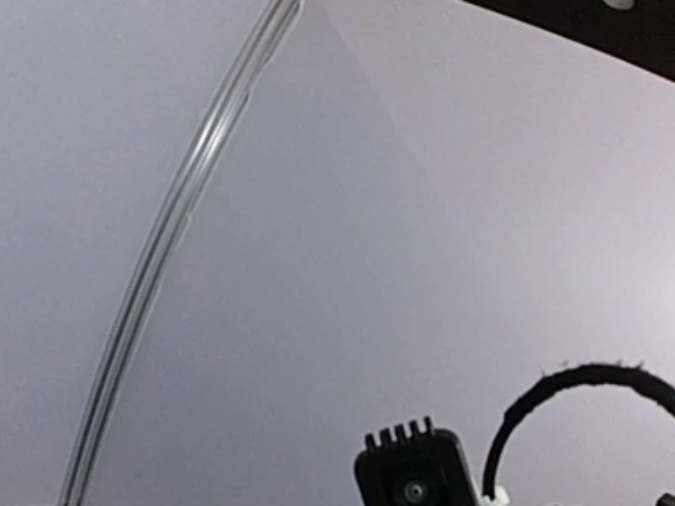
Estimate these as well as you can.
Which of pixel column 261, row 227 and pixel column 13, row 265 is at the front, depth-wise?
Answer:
pixel column 13, row 265
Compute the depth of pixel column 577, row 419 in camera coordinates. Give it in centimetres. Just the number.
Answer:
66.8
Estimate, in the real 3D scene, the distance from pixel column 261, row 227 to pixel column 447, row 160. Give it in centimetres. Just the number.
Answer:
27.6
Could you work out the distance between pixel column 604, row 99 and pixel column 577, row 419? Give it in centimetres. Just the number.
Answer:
42.4
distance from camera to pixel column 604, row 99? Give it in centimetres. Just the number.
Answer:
73.5
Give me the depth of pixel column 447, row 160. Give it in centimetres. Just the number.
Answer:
79.0
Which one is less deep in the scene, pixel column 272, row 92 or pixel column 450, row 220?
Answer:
pixel column 450, row 220
